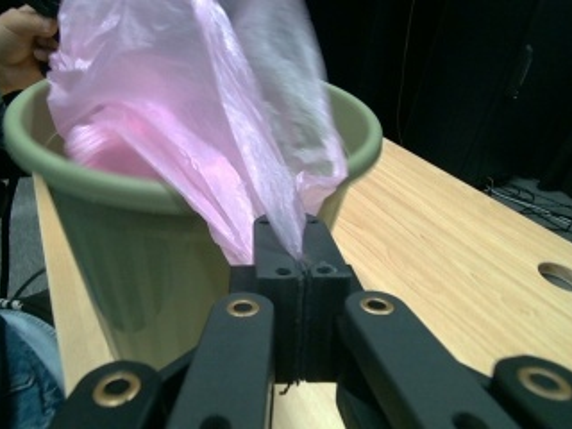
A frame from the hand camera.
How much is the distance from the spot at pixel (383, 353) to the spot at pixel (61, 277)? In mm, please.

Approximately 381 mm.

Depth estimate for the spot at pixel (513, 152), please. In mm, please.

Close to 1961 mm.

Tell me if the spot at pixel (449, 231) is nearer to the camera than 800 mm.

yep

